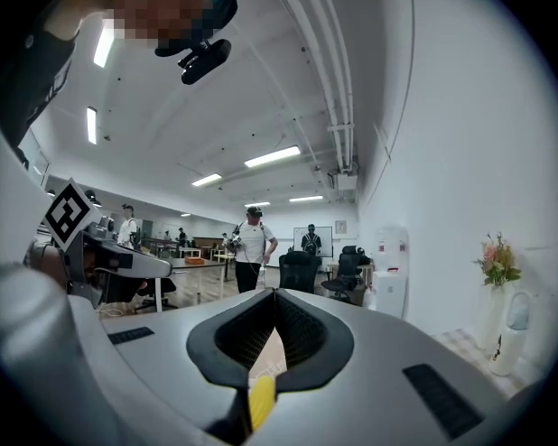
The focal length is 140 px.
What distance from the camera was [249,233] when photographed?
1.75 meters

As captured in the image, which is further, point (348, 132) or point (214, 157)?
point (214, 157)

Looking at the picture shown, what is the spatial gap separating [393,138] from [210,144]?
385.1cm

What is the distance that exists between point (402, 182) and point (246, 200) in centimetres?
534.0

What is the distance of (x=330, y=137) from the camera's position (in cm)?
275.7

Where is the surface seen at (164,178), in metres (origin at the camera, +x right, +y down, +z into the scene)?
(-4.247, -1.660, 4.023)

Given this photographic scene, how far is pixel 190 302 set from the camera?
1973 mm

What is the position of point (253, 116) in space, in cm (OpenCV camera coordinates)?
(-53.7, -223.0, 239.3)

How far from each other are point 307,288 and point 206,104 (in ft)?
12.12

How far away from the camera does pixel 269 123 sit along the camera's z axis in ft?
8.36

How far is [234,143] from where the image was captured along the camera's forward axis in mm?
3116

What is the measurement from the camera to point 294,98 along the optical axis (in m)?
1.94

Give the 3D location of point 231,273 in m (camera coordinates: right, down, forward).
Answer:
(-1.635, 1.737, 4.403)

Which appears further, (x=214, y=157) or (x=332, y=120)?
(x=214, y=157)

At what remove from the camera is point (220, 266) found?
7.255 ft

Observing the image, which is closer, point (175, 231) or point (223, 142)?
point (223, 142)

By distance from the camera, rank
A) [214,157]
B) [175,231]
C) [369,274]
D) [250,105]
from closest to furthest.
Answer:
[250,105], [369,274], [214,157], [175,231]

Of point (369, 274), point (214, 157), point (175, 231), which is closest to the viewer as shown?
point (369, 274)

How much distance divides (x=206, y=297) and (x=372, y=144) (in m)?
4.17

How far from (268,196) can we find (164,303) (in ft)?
15.67

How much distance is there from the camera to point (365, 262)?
247.8 centimetres

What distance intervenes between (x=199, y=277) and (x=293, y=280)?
241.5 centimetres

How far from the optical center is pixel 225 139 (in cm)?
298.8
